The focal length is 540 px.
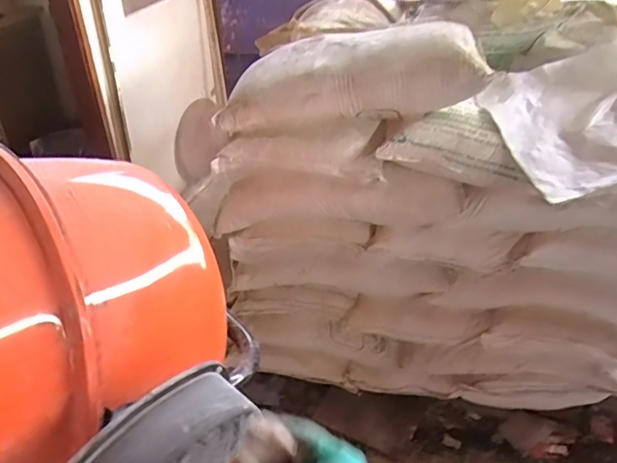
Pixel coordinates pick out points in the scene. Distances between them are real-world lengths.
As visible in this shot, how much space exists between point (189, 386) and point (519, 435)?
1.516 meters

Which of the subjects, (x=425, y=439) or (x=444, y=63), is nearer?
(x=444, y=63)

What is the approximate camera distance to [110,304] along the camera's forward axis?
77.5 cm

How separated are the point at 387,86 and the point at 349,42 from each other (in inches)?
6.50

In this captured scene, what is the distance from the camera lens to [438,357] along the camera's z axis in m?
1.757

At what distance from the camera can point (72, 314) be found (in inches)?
28.74

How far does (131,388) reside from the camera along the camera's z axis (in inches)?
31.86

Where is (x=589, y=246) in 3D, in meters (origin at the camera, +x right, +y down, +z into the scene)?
(0.764, 0.041, 1.473)

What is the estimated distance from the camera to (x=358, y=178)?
4.570 ft

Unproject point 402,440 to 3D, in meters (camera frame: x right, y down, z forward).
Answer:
(0.318, 0.707, 1.831)

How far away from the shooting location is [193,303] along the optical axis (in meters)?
0.938

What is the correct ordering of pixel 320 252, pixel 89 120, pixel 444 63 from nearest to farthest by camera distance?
pixel 444 63, pixel 320 252, pixel 89 120

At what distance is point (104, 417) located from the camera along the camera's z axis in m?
0.762

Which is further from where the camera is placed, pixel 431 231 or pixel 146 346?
pixel 431 231

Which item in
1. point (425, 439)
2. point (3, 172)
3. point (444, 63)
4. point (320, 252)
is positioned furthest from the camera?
point (425, 439)

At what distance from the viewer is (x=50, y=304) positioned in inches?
28.39

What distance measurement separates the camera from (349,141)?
1395mm

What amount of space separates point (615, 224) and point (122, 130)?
1842 mm

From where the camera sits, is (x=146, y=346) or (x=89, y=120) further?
(x=89, y=120)

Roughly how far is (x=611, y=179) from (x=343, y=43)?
732 millimetres

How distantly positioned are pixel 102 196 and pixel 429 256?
0.959 meters

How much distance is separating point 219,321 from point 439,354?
980 mm

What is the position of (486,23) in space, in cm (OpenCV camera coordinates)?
(51.5, -60.2, 156.6)
